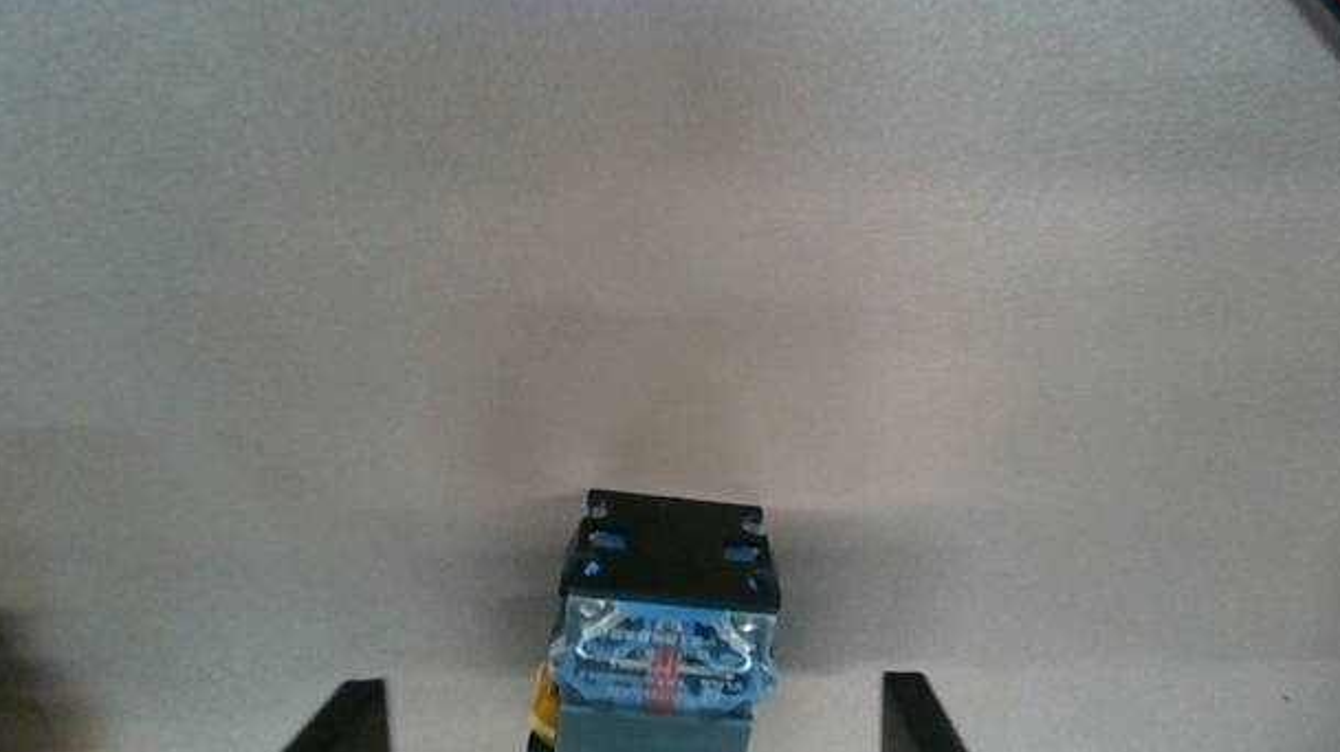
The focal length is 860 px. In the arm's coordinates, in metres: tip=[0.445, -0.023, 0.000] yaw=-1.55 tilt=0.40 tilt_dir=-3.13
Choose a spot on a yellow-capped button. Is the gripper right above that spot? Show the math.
Yellow-capped button: pixel (654, 673)
Going straight down, the gripper lands at: (639, 696)
Error right in the image ≈ 0.005 m
Error up in the image ≈ 0.025 m
Image right, in the arm's axes = (cos(yaw), sin(yaw)) = (cos(-1.55), sin(-1.55)) = (0.021, -1.000)
Image up, in the arm's axes = (-sin(yaw), cos(yaw)) = (1.000, 0.021)
Move = error right * image right + error up * image up = 0.005 * (0.021, -1.000) + 0.025 * (1.000, 0.021) = (0.025, -0.004) m
New position = tip + move = (0.445, -0.023) + (0.025, -0.004) = (0.470, -0.027) m
Distance to move = sqrt(0.025^2 + (-0.004)^2) = 0.025 m
Lined up (within 0.02 m)? 0.025 >= 0.02, so no
